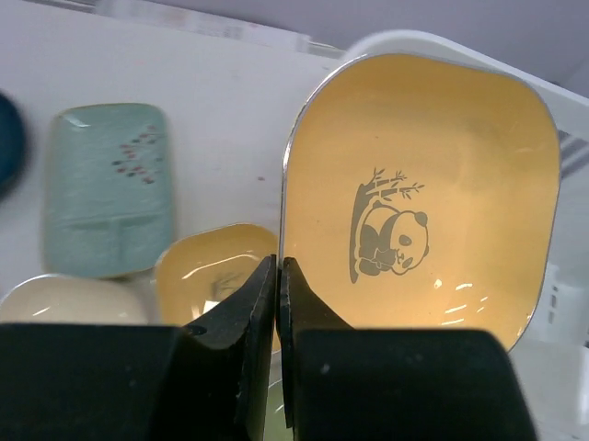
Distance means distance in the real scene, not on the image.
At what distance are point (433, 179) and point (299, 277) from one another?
122mm

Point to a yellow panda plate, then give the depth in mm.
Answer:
(423, 185), 201 mm

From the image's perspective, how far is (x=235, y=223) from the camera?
1.419ft

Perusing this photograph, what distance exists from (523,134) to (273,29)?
452 millimetres

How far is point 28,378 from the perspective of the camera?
0.103ft

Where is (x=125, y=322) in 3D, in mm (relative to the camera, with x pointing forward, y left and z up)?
(383, 181, -103)

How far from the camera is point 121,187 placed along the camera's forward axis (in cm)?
42.2

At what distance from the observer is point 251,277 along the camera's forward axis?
11.7cm

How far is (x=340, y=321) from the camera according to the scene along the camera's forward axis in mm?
81

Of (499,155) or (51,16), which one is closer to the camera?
(499,155)

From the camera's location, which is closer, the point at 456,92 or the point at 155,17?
the point at 456,92

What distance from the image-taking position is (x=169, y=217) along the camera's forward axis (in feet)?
1.39

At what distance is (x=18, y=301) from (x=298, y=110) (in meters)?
0.40

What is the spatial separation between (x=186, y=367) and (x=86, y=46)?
59.0 cm

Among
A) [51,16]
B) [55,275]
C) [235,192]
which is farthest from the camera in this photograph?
[51,16]

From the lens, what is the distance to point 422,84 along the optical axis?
18.6 centimetres

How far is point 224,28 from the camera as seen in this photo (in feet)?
1.74

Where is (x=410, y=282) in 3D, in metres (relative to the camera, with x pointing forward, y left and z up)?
(0.203, -0.066, -0.032)
